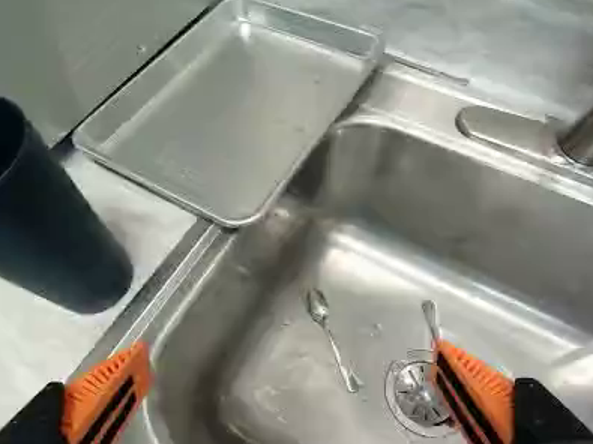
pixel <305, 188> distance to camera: 18 inches
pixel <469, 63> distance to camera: 19 inches
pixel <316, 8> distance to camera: 20 inches
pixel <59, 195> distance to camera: 9 inches
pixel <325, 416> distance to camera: 18 inches
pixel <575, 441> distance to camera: 4 inches
